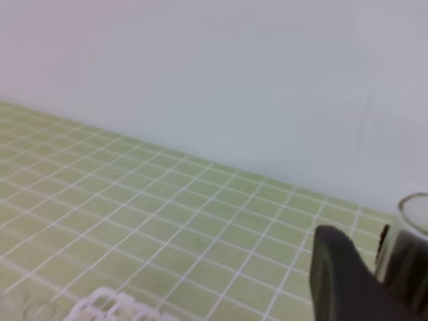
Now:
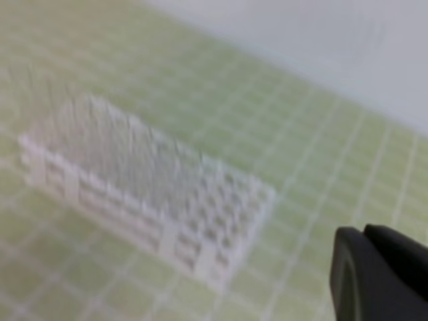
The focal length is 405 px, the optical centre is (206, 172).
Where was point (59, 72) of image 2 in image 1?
[83, 249]
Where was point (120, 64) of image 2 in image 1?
[156, 225]
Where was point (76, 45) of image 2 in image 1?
[104, 212]
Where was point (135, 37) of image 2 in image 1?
[170, 190]
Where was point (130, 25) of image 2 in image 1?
[164, 178]
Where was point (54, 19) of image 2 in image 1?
[80, 186]
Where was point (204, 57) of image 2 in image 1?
[252, 199]
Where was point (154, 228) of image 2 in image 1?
out of view
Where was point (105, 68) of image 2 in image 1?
[138, 234]
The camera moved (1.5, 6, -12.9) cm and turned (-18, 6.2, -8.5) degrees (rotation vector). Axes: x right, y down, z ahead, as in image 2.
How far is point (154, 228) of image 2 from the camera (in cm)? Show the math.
Match in image 1: out of view, so can't triangulate
Depth ≈ 40.2 cm
